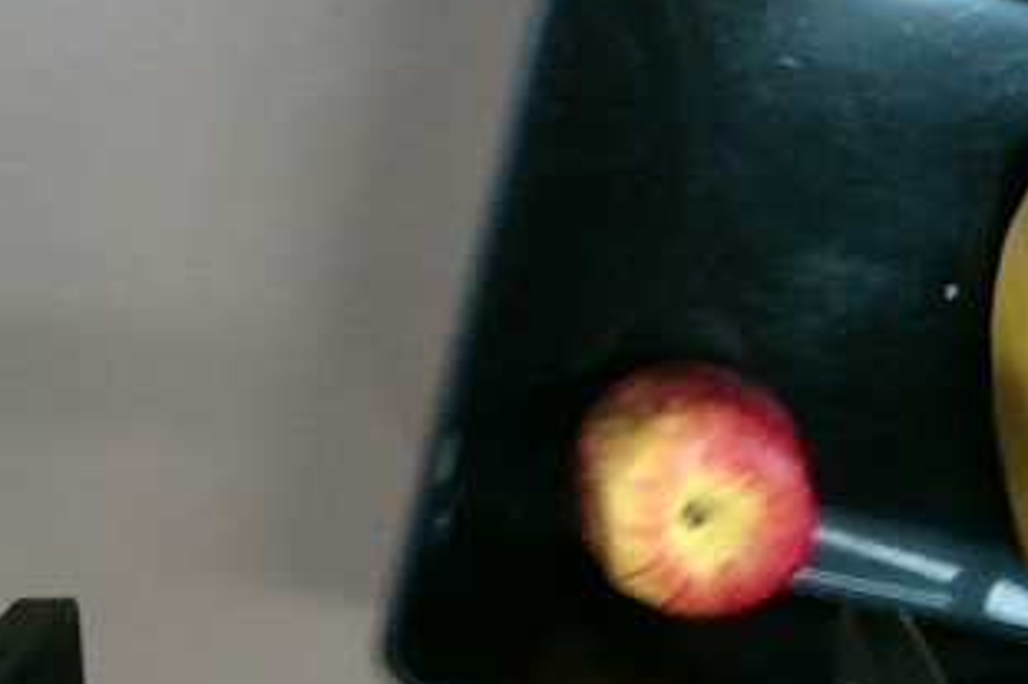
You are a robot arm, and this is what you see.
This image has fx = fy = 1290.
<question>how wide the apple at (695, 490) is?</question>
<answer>6.7 cm</answer>
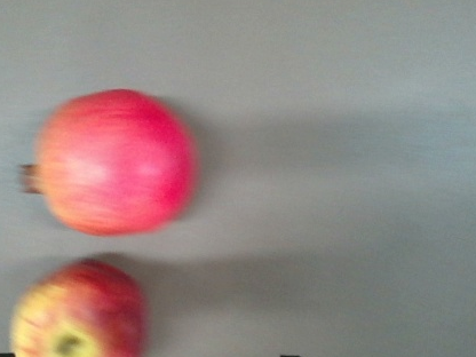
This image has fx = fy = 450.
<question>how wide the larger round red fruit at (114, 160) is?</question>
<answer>7.4 cm</answer>
